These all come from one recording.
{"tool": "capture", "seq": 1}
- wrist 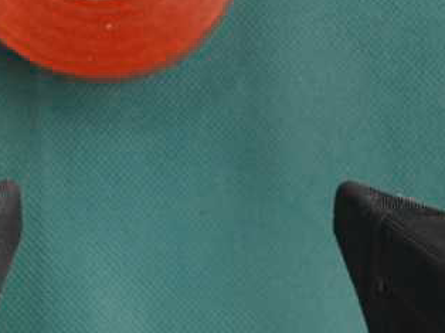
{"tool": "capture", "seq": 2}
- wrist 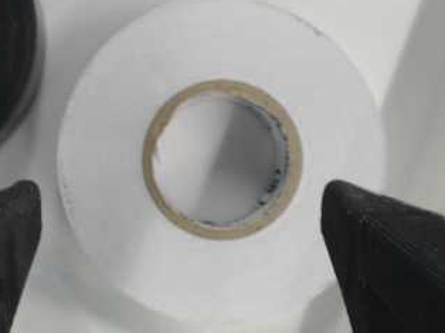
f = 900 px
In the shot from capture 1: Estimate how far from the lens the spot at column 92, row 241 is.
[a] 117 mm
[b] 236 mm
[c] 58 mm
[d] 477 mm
[b]

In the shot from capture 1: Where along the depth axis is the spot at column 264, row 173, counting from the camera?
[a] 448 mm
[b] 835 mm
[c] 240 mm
[c]

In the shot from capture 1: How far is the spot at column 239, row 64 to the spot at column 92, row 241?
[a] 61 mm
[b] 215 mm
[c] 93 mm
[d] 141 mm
[a]

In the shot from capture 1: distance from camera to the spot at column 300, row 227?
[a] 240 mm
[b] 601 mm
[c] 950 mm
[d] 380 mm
[a]

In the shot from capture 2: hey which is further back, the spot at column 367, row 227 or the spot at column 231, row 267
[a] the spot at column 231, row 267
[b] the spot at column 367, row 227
[a]

